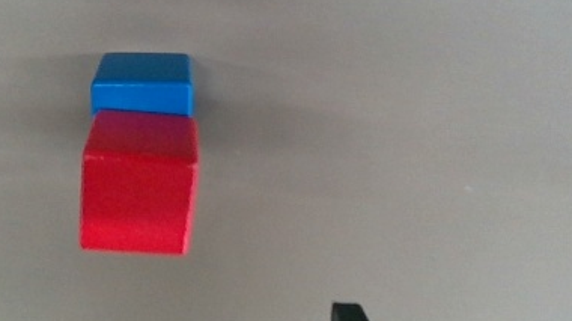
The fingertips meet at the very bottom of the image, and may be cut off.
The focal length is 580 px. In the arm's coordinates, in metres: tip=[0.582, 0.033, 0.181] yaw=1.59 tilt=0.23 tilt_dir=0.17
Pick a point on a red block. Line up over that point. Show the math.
Red block: pixel (140, 160)
Where the gripper would land: (167, 170)
Gap right in the image ≈ -0.011 m
Gap up in the image ≈ 0.004 m
Image right, in the arm's axes = (cos(yaw), sin(yaw)) = (cos(1.59), sin(1.59)) = (-0.019, 1.000)
Image up, in the arm's axes = (-sin(yaw), cos(yaw)) = (-1.000, -0.019)
Move = gap right × image right + gap up × image up = -0.011 × (-0.019, 1.000) + 0.004 × (-1.000, -0.019) = (-0.004, -0.011) m
Goal = tip + move = (0.582, 0.033) + (-0.004, -0.011) = (0.578, 0.022) m
Distance to move = √((-0.004)² + (-0.011)²) = 0.012 m
Lined up to begin with (within 0.02 m)? 0.012 < 0.02, so yes
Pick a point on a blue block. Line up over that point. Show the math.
Blue block: pixel (133, 80)
Where the gripper would land: (167, 170)
Gap right in the image ≈ -0.017 m
Gap up in the image ≈ 0.022 m
Image right, in the arm's axes = (cos(yaw), sin(yaw)) = (cos(1.59), sin(1.59)) = (-0.019, 1.000)
Image up, in the arm's axes = (-sin(yaw), cos(yaw)) = (-1.000, -0.019)
Move = gap right × image right + gap up × image up = -0.017 × (-0.019, 1.000) + 0.022 × (-1.000, -0.019) = (-0.022, -0.017) m
Goal = tip + move = (0.582, 0.033) + (-0.022, -0.017) = (0.560, 0.016) m
Distance to move = √((-0.022)² + (-0.017)²) = 0.028 m
Lined up to begin with (within 0.02 m)? 0.028 ≥ 0.02, so no
